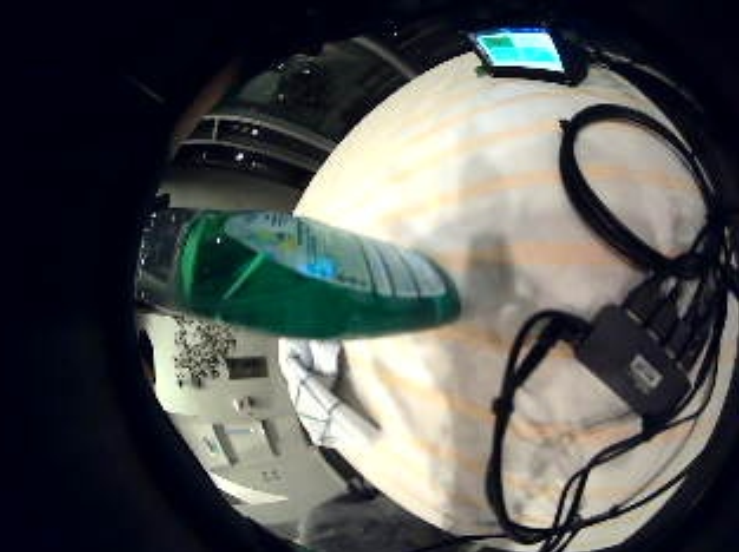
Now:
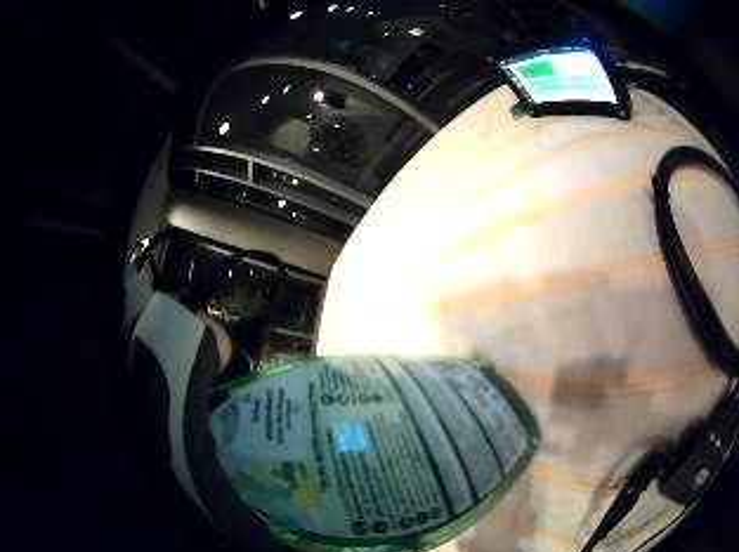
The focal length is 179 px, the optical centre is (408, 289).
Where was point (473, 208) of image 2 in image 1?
[422, 143]
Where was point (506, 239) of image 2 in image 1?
[442, 163]
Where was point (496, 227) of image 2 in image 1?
[437, 155]
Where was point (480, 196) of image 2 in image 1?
[429, 134]
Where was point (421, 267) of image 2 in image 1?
[377, 192]
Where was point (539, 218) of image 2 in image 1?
[468, 147]
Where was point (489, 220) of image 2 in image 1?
[433, 151]
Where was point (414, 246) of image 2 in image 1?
[372, 176]
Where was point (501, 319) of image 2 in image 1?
[433, 218]
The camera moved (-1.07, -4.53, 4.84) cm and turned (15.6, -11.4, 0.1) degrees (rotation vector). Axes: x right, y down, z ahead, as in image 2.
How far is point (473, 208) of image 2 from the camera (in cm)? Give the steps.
In image 1: (422, 143)
Lens distortion: too large to triangulate
Depth by eye ≈ 17.6 cm
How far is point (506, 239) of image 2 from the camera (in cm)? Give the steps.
In image 1: (442, 163)
Lens distortion: too large to triangulate
Depth by eye ≈ 13.4 cm
